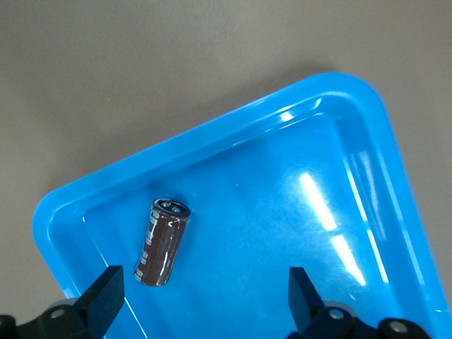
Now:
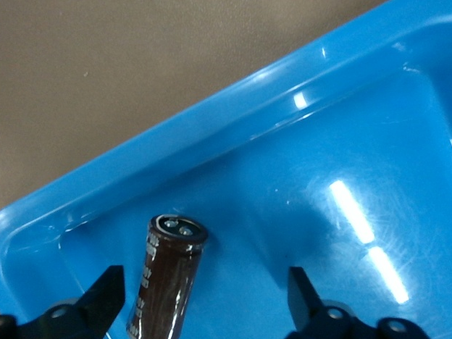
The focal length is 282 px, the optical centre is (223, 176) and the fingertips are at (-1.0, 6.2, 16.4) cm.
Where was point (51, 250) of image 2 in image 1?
[78, 221]
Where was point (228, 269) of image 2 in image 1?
[203, 236]
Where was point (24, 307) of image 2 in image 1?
[62, 257]
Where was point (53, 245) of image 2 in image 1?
[79, 217]
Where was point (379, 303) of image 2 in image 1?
[300, 260]
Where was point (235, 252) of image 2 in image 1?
[208, 224]
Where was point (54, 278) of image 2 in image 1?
[80, 240]
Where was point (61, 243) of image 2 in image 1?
[84, 216]
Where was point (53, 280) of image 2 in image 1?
[80, 241]
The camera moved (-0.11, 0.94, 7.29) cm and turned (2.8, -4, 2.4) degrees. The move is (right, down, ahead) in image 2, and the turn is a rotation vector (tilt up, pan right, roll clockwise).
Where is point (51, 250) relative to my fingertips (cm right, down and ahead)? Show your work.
Same point in image 1: (78, 221)
Lens distortion: small
Corrected for the turn = (78, 221) rotated by (-2.8, 4, -2.4) degrees = (103, 239)
Shift in x = 103 - 51 = 52 px
Pixels from centre = 103 - 223 = -120 px
Depth = (focal length · move right - pixels from centre · move ahead) / shift = (282 · (-0.11) - (-120) · 7.29) / 52 = (-31.02 - (-874.8)) / 52 = 843.78 / 52 = 16.2 cm
Right of the camera ≈ -10.0 cm
Down from the camera ≈ 4.4 cm
From the fingertips = (right, down, depth) - fingertips = (-10.0, 4.4, 16.2) - (-1.0, 6.2, 16.4) = (-9.0, -1.8, -0.2) cm
If I closed now, would that point be between the fingertips? no
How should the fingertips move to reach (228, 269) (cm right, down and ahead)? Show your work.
Same point in image 1: (203, 236)
Lens distortion: small, but there's too little parallax to triangulate reliably
Estimated depth ≈ 15.4 cm
Right of the camera = (x - centre x) · depth / focal length = (228 - 223) · 15.4 / 282 = 0.3 cm
Down from the camera = (y - centre y) · depth / focal length = (269 - 176) · 15.4 / 282 = 5.1 cm
From the fingertips = (right, down, depth) - fingertips = (0.3, 5.1, 15.4) - (-1.0, 6.2, 16.4) = (1.3, -1.1, -1.0) cm
If I closed now, would that point be between the fingertips? maybe
